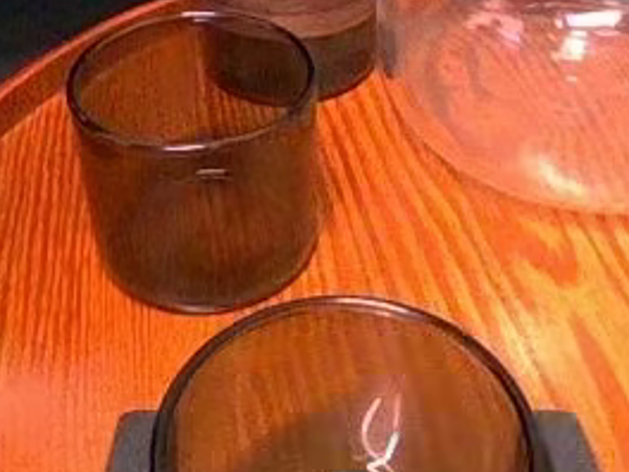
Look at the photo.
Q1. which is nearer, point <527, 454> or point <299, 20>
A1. Point <527, 454>

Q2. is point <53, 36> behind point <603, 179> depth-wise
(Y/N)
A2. Y

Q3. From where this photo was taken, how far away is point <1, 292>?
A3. About 26.9 cm

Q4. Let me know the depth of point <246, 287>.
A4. About 26.2 cm

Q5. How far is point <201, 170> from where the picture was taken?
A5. About 23.1 cm

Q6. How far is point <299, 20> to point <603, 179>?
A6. About 11.2 cm

